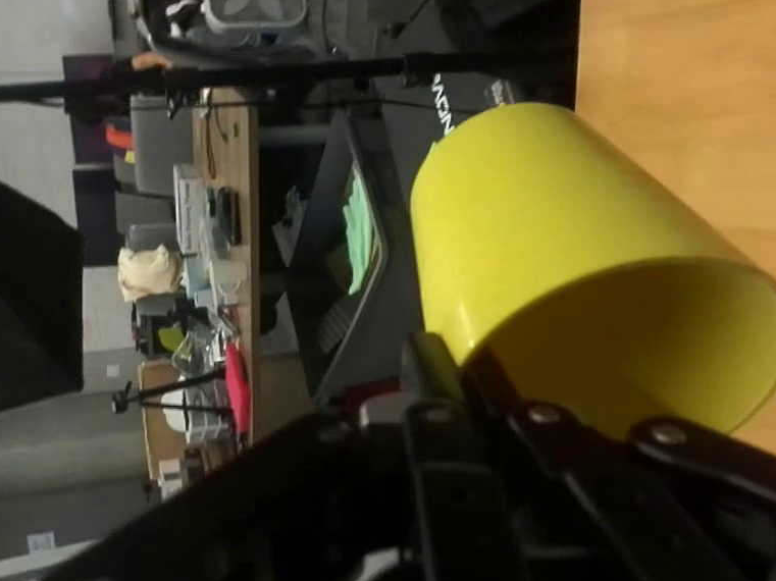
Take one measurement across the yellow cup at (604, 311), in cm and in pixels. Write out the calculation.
Real size ≈ 9.9 cm
Edges: (424, 163), (739, 423)
Size in the image = √((739 − 424)² + (423 − 163)²) = 408 px
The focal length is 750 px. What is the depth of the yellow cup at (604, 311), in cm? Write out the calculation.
Depth = focal length × real size / size in the image = 750 × 9.9 / 408 = 18.2 cm
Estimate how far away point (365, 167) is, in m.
2.042
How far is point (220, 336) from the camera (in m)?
2.845
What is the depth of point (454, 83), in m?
1.706
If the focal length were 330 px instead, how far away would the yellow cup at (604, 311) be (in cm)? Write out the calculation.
Depth = focal length × real size / size in the image = 330 × 9.9 / 408 = 8.0 cm
